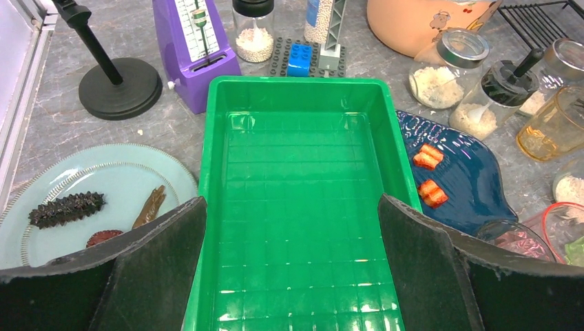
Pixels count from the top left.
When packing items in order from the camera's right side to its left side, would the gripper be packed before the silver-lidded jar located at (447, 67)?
no
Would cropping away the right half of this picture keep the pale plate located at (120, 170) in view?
yes
